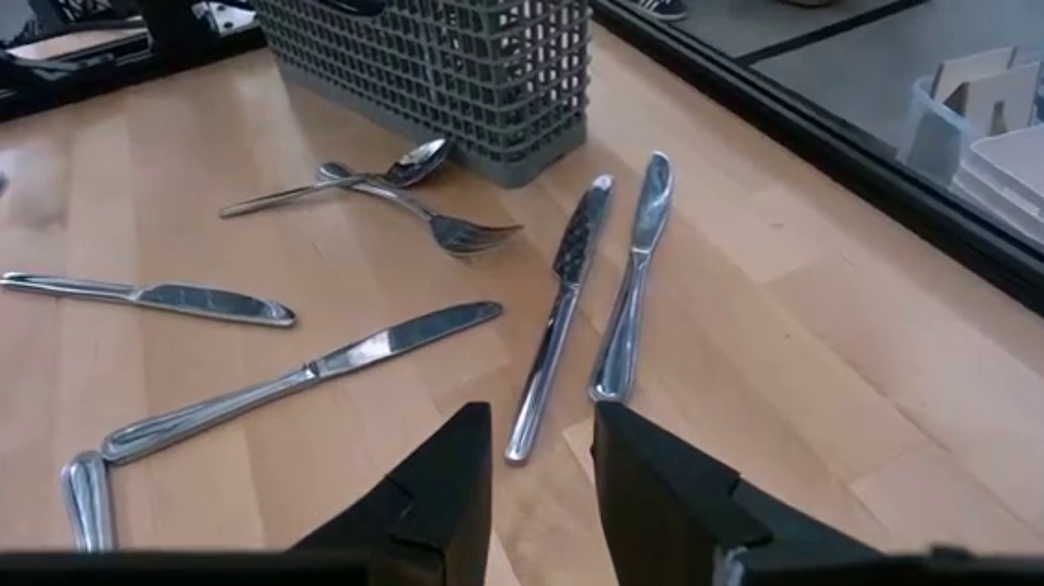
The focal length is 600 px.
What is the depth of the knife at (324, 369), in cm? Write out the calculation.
True span ~ 21.9 cm
Edge pixels: (102, 453), (499, 304)
Span in the image = sqrt((499 - 102)**2 + (453 - 304)**2) = 424 px
Distance from the camera = focal length * true span / span in the image = 600 * 21.9 / 424 = 31.0 cm
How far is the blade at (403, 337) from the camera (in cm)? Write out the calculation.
True span ~ 10.3 cm
Edge pixels: (317, 371), (493, 302)
Span in the image = sqrt((493 - 317)**2 + (371 - 302)**2) = 189 px
Distance from the camera = focal length * true span / span in the image = 600 * 10.3 / 189 = 32.7 cm
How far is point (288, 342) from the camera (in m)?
0.341
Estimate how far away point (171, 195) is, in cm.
45.3
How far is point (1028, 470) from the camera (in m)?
0.247
